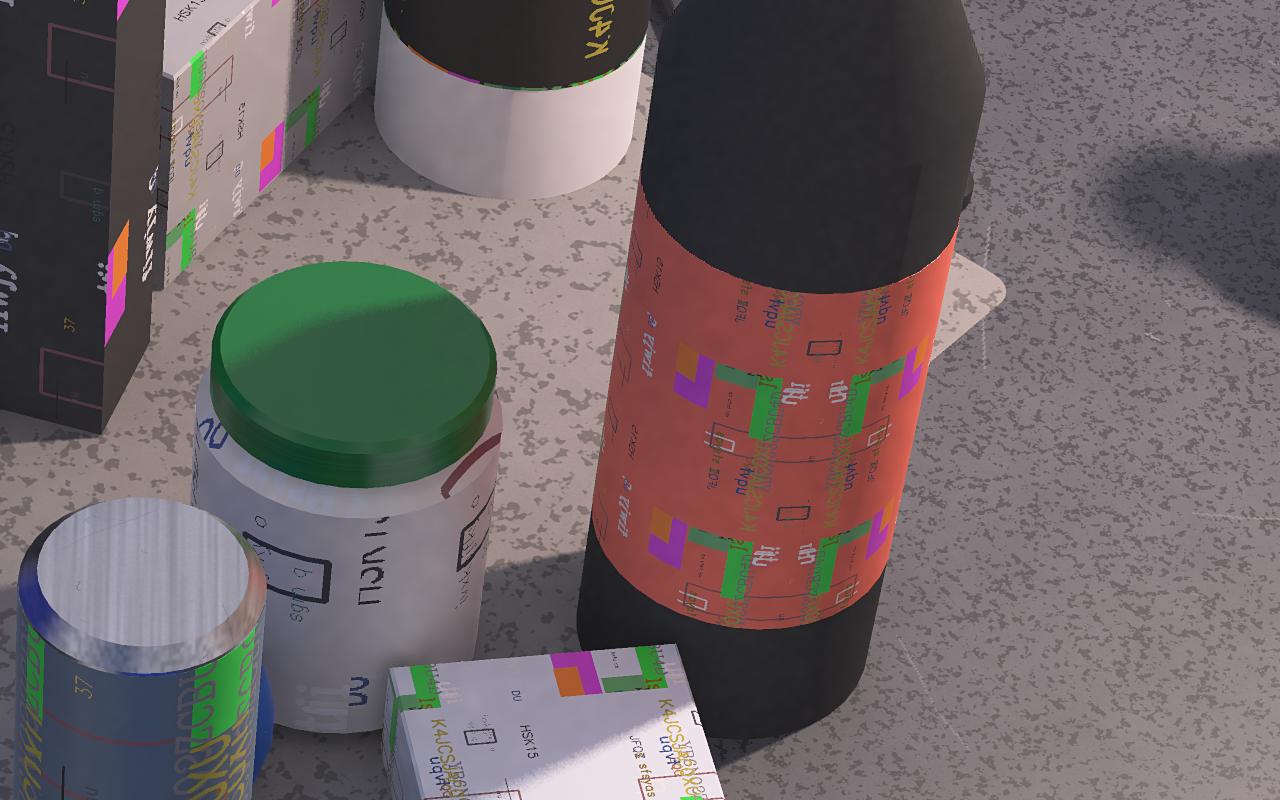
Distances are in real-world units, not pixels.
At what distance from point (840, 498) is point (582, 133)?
22.3cm

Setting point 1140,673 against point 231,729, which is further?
point 1140,673

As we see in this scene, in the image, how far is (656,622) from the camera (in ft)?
3.52

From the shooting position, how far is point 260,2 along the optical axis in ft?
3.85

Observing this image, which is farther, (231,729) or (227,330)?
(227,330)

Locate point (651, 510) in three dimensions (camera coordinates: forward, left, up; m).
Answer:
(1.053, -0.003, -0.027)

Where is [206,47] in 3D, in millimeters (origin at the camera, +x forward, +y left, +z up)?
(1154, 115, 94)

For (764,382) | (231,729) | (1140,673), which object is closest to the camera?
(231,729)

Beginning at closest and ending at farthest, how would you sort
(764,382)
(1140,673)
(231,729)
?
1. (231,729)
2. (764,382)
3. (1140,673)

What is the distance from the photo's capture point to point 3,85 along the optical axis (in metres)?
1.08

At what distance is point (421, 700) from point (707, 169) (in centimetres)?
15.8

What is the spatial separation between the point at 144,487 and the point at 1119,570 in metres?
0.26

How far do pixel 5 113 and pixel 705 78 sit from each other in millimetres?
205

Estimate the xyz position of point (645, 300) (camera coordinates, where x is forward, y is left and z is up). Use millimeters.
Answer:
(1021, -1, 23)

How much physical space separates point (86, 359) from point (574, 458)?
13.3 cm

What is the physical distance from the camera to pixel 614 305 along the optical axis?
3.969 ft

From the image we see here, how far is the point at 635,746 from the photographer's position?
1.04m

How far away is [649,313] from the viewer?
1021 millimetres

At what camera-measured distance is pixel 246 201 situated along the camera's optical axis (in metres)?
1.22

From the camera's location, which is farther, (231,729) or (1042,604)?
(1042,604)

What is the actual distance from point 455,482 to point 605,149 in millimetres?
233

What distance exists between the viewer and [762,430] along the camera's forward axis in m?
1.02

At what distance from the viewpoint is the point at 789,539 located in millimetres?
1046
